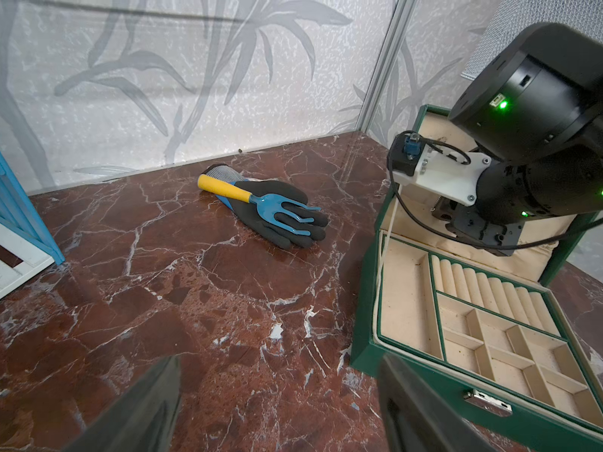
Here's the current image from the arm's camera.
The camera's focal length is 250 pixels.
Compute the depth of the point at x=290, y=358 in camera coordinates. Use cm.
28.5 centimeters.
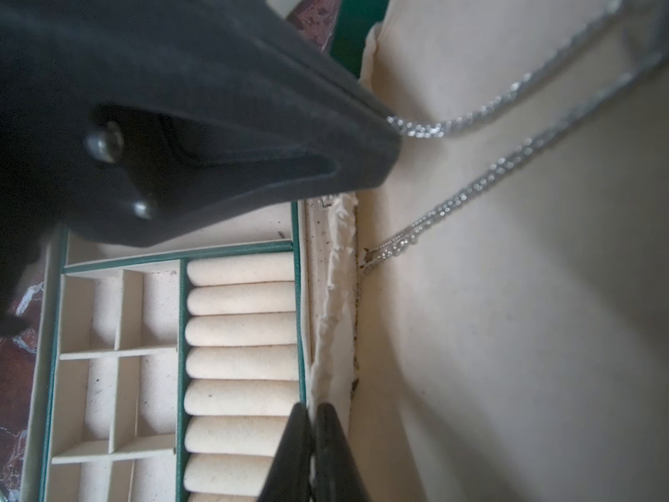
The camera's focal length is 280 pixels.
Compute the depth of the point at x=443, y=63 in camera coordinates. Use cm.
7.9 centimeters.
